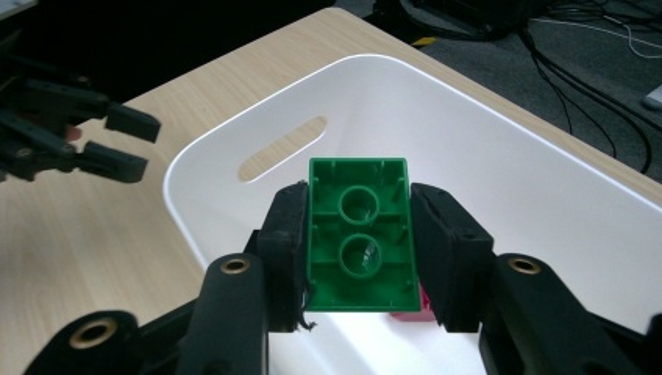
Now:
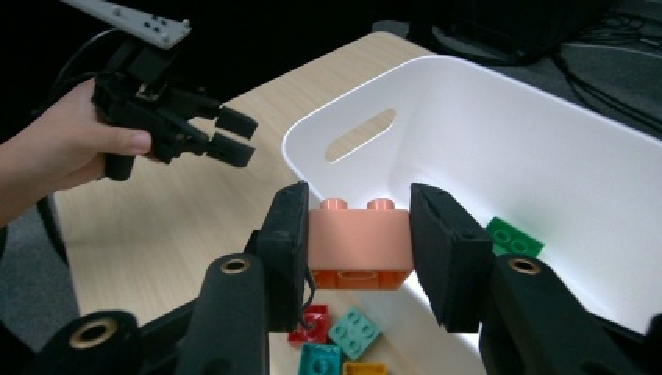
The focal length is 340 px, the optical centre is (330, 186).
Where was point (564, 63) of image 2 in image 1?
[531, 39]
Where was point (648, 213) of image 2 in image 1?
[596, 253]
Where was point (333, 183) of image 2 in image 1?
[253, 205]
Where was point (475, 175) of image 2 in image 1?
hidden
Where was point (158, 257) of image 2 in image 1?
[57, 285]
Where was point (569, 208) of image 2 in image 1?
[515, 235]
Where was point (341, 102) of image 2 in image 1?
[250, 114]
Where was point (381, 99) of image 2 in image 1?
[306, 106]
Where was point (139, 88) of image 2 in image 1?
out of view
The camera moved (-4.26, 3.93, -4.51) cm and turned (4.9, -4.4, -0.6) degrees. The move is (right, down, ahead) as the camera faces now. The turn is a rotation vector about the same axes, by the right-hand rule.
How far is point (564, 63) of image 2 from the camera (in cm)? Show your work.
In image 1: (531, 39)
Lens distortion: small
Corrected for the turn = (531, 39) rotated by (-4.9, 4.4, 0.6) degrees = (562, 68)
Disparity in y = 68 − 63 = 5 px, too small to triangulate
Estimated depth ≈ 155.5 cm
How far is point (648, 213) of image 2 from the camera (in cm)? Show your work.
In image 1: (596, 253)
Lens distortion: small
Corrected for the turn = (596, 253) rotated by (-4.9, 4.4, 0.6) degrees = (647, 293)
Disparity in y = 293 − 213 = 80 px
Pixels from centre = 293 − 186 = 107 px
Depth = (focal length × move down − pixels from centre × move ahead) / disparity = (340 × 3.93 − 107 × (-4.51)) / 80 = (1336.2 − (-482.57)) / 80 = 1818.77 / 80 = 22.7 cm
